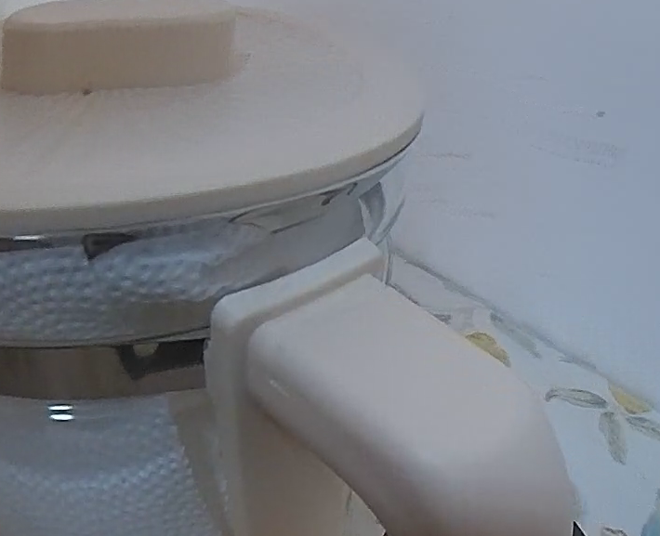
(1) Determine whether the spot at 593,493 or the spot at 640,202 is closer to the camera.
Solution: the spot at 593,493
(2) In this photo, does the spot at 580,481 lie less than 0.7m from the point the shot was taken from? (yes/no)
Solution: yes
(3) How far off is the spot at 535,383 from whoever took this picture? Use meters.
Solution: 0.334m
